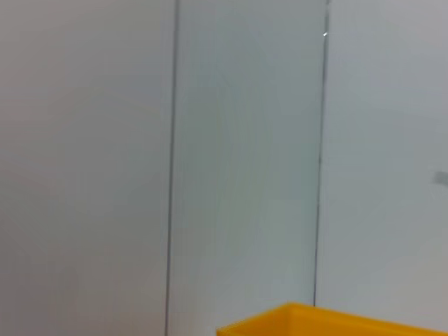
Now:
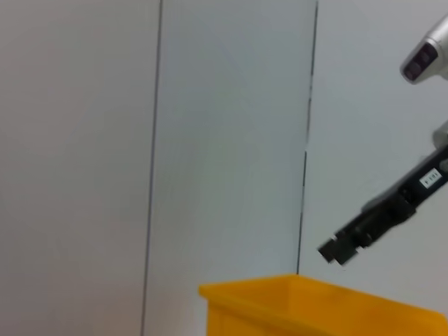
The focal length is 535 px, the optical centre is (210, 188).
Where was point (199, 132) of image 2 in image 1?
[216, 155]
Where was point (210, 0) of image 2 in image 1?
[224, 22]
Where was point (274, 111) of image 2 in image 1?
[288, 128]
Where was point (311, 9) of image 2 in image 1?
[321, 23]
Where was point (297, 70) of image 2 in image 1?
[310, 85]
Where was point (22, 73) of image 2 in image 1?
[43, 110]
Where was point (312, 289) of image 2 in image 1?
[337, 314]
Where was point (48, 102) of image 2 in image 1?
[70, 137]
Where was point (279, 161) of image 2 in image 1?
[294, 177]
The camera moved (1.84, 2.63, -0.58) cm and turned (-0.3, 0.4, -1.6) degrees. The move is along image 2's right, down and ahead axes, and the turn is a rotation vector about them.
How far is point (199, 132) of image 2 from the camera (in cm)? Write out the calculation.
Match in image 1: (216, 155)
Lens distortion: small
Corrected for the turn = (216, 155) rotated by (0.3, -0.4, 1.6) degrees = (213, 152)
Shift in y = 152 - 132 = 20 px
Pixels from centre = 152 - 188 = -36 px
Depth = (focal length * move down - pixels from centre * move ahead) / shift = (535 * 2.63 - (-36) * (-0.58)) / 20 = (1407.05 - 20.88) / 20 = 1386.17 / 20 = 69.3 cm
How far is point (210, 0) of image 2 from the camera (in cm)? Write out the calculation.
Match in image 1: (224, 22)
Lens distortion: small
Corrected for the turn = (224, 22) rotated by (0.3, -0.4, 1.6) degrees = (225, 19)
Shift in y = 19 - 0 = 19 px
Pixels from centre = 19 - 188 = -169 px
Depth = (focal length * move down - pixels from centre * move ahead) / shift = (535 * 2.63 - (-169) * (-0.58)) / 19 = (1407.05 - 98.02) / 19 = 1309.03 / 19 = 68.9 cm
